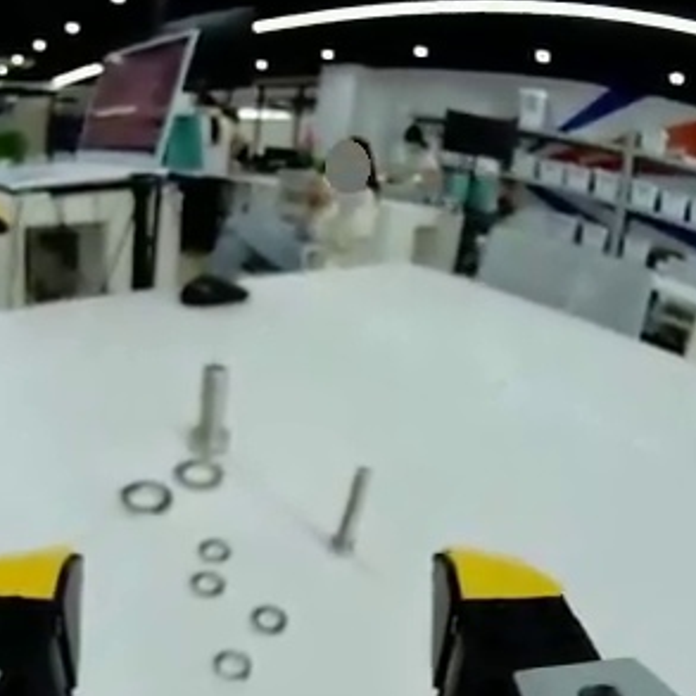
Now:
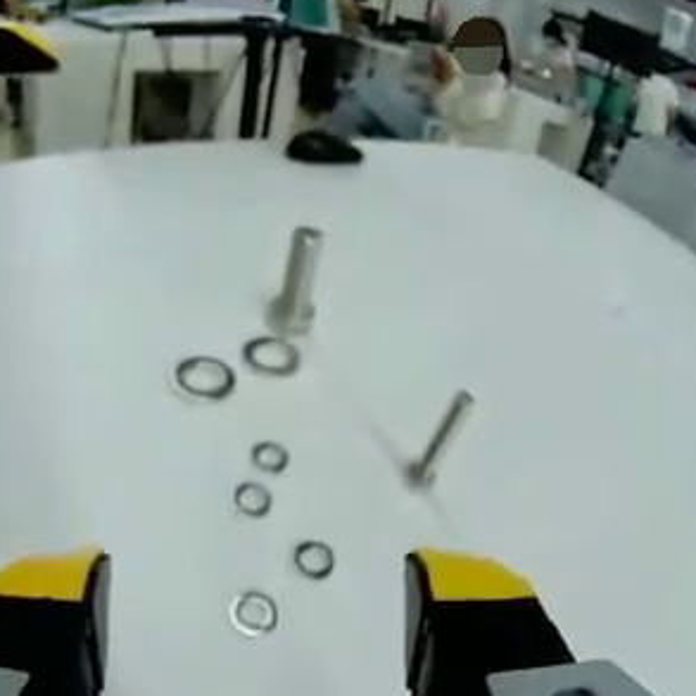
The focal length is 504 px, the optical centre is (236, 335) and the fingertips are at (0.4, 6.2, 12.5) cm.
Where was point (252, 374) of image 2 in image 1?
[185, 490]
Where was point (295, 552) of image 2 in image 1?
[252, 616]
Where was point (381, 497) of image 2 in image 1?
[313, 565]
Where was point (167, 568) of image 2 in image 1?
[149, 644]
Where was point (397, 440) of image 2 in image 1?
[317, 521]
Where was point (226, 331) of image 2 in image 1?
[156, 458]
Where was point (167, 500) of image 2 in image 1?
[136, 593]
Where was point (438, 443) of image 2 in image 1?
[350, 513]
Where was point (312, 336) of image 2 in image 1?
[230, 453]
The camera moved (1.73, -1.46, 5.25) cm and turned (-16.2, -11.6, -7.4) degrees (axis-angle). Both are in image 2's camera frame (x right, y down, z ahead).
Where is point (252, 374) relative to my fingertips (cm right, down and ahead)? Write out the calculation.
In image 1: (185, 490)
Lens distortion: too large to triangulate
Estimated depth ≈ 28.4 cm
Right of the camera = (x - centre x) * depth / focal length = (252 - 236) * 28.4 / 504 = 0.9 cm
Down from the camera = (y - centre y) * depth / focal length = (374 - 335) * 28.4 / 504 = 2.2 cm
From the fingertips = (right, down, depth) - fingertips = (0.9, 2.2, 28.4) - (0.4, 6.2, 12.5) = (0.5, -4.0, 15.9) cm
Between the fingers? no
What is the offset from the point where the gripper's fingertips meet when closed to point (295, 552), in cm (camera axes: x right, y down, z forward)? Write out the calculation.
In image 1: (252, 616)
Lens distortion: too large to triangulate
Estimated depth ≈ 19.8 cm
Right of the camera ≈ 2.5 cm
Down from the camera ≈ 9.2 cm
From the fingertips = (right, down, depth) - fingertips = (2.5, 9.2, 19.8) - (0.4, 6.2, 12.5) = (2.1, 3.0, 7.3) cm
Between the fingers? no
